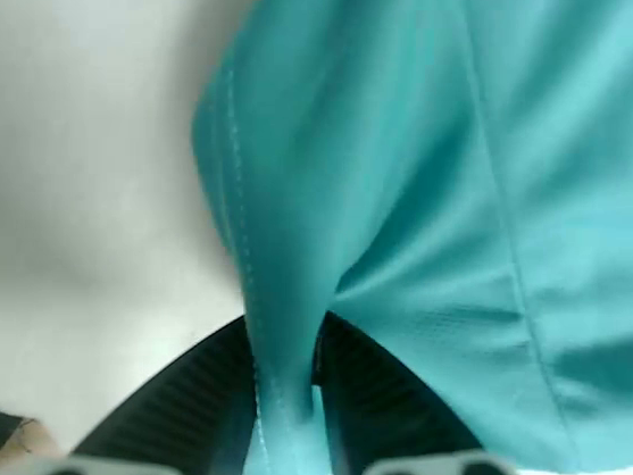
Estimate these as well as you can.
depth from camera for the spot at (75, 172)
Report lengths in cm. 11.1 centimeters
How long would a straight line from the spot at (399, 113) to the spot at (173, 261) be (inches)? 2.4 inches
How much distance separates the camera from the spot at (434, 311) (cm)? 12.9 centimeters
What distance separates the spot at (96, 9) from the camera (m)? 0.098 meters
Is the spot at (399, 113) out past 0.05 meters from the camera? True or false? True
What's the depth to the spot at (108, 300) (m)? 0.124 meters
